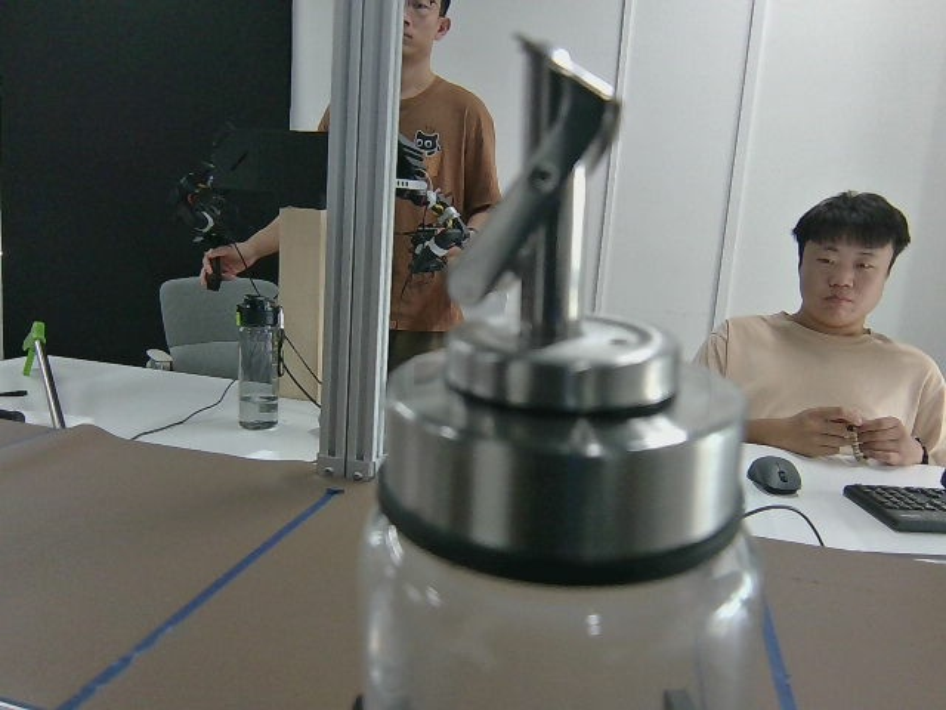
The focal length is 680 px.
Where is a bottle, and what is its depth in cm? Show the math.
Pixel: (257, 314)
Edges: (259, 296), (259, 428)
Size in pixels = 428 - 296 = 132 px
True size ≈ 23.6 cm
Depth = focal length * true size / size in pixels = 680 * 23.6 / 132 = 121.6 cm
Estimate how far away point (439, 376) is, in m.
0.225
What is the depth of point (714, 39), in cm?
232.6
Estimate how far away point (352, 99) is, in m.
0.652
